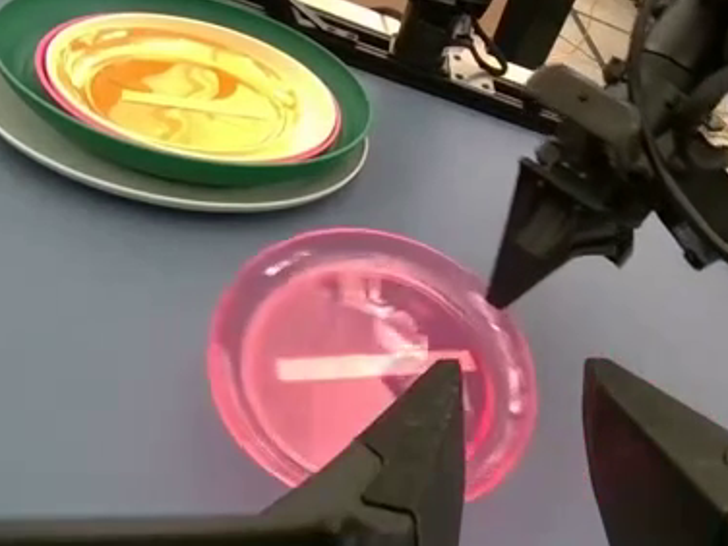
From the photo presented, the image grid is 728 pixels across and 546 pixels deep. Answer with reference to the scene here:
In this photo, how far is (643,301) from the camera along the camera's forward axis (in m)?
0.48

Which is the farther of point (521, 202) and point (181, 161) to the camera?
point (181, 161)

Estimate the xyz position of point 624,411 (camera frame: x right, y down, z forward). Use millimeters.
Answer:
(34, 18, 79)

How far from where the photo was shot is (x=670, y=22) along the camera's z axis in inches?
12.43

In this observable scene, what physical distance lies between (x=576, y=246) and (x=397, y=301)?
0.10 meters

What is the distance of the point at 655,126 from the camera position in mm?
298

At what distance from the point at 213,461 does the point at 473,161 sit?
0.38 meters

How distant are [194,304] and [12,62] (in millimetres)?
203

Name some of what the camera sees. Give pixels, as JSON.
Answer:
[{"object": "pink plate", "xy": [364, 372]}]

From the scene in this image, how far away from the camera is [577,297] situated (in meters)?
0.46

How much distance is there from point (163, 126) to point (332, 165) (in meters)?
0.11

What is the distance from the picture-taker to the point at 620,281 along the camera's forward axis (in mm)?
489

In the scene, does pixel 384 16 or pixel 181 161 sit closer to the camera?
pixel 181 161

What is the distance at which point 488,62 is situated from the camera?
713 millimetres

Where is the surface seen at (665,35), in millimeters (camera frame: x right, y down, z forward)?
(157, -124, 315)

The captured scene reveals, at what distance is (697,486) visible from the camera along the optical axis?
6.0 cm

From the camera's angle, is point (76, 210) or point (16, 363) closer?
point (16, 363)

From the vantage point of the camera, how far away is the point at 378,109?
0.59 meters
